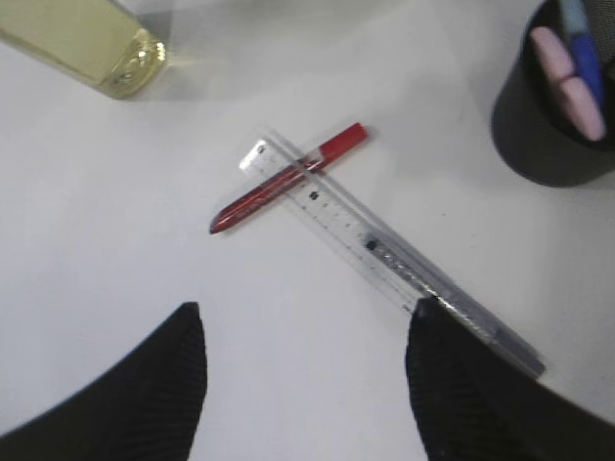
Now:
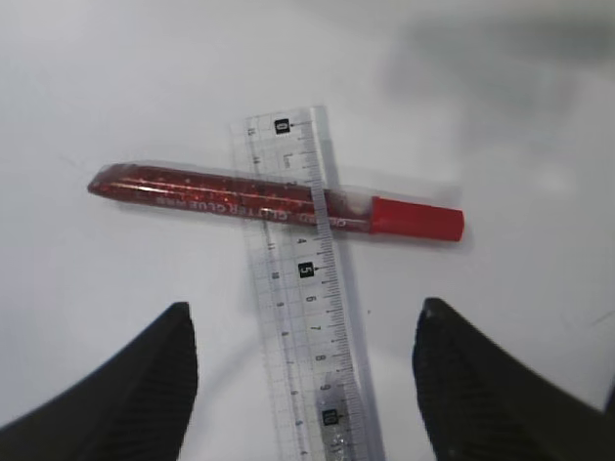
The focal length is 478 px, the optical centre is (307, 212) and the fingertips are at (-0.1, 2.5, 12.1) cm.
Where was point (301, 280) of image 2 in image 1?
[315, 201]
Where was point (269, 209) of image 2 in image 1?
[282, 185]
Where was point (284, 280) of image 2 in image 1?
[309, 206]
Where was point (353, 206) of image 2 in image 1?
[313, 155]
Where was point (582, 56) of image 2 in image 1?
out of view
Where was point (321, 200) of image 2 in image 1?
[298, 165]
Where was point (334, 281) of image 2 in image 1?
[329, 190]
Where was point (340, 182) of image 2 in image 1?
[302, 152]
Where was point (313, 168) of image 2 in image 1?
[285, 155]
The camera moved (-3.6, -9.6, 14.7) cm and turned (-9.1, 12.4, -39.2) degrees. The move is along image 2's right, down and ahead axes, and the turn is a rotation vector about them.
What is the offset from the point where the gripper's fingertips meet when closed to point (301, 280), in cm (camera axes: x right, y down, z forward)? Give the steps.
In image 1: (315, 201)
Lens distortion: small
Corrected for the turn = (315, 201) rotated by (9.1, -12.4, 39.2) degrees = (249, 102)
Parallax in y = 102 - 280 = -178 px
Pixels from centre = 102 - 212 = -110 px
Depth = (focal length * move down - pixels from centre * move ahead) / parallax = (478 * (-9.6) - (-110) * 14.7) / (-178) = (-4588.8 - (-1617)) / (-178) = -2971.8 / (-178) = 16.7 cm
Right of the camera = (x - centre x) * depth / focal length = (301 - 307) * 16.7 / 478 = -0.2 cm
Down from the camera = (y - centre y) * depth / focal length = (280 - 212) * 16.7 / 478 = 2.4 cm
From the fingertips = (right, down, depth) - fingertips = (-0.2, 2.4, 16.7) - (-0.1, 2.5, 12.1) = (-0.1, -0.1, 4.6) cm
Between the fingers? no
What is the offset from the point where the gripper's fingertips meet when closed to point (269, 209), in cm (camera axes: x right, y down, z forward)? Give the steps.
In image 1: (282, 185)
Lens distortion: small
Corrected for the turn = (282, 185) rotated by (9.1, -12.4, 39.2) degrees = (232, 66)
Parallax in y = 66 - 209 = -143 px
Pixels from centre = 66 - 212 = -146 px
Depth = (focal length * move down - pixels from centre * move ahead) / parallax = (478 * (-9.6) - (-146) * 14.7) / (-143) = (-4588.8 - (-2146.2)) / (-143) = -2442.6 / (-143) = 17.1 cm
Right of the camera = (x - centre x) * depth / focal length = (269 - 307) * 17.1 / 478 = -1.4 cm
Down from the camera = (y - centre y) * depth / focal length = (209 - 212) * 17.1 / 478 = -0.1 cm
From the fingertips = (right, down, depth) - fingertips = (-1.4, -0.1, 17.1) - (-0.1, 2.5, 12.1) = (-1.3, -2.6, 5.0) cm
Between the fingers? no
